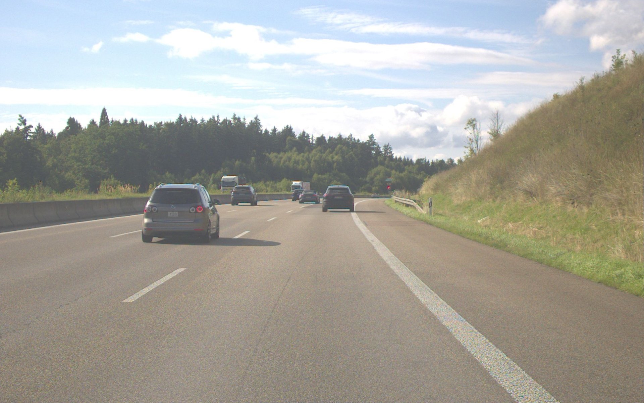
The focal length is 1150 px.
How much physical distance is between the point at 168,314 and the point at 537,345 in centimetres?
455

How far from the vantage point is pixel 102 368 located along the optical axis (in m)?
9.55

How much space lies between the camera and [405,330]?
12.1 meters

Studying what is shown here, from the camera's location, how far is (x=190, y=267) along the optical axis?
21.0 m

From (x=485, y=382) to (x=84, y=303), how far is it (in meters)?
7.27

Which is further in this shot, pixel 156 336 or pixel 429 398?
pixel 156 336

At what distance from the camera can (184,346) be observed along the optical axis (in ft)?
35.8

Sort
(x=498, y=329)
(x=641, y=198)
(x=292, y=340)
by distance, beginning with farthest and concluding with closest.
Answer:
(x=641, y=198) → (x=498, y=329) → (x=292, y=340)

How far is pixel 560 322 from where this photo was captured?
12.7 m

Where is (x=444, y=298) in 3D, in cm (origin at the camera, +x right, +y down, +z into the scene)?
(169, 136, 1560)

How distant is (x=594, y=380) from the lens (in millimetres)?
9209

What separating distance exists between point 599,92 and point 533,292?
208 feet

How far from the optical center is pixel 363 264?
72.1 ft

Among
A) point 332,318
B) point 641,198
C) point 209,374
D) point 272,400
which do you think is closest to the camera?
point 272,400

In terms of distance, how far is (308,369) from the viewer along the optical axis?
9.55 metres

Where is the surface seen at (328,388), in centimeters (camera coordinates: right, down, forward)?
(7, 143, 867)

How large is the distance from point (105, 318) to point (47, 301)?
2.05m

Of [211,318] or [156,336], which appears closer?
[156,336]

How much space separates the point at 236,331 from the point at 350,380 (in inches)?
130

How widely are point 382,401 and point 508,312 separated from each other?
6122 millimetres

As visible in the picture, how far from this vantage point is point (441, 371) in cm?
964

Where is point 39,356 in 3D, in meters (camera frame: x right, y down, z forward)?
(-2.49, 1.40, 10.21)

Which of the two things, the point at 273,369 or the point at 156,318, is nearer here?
the point at 273,369
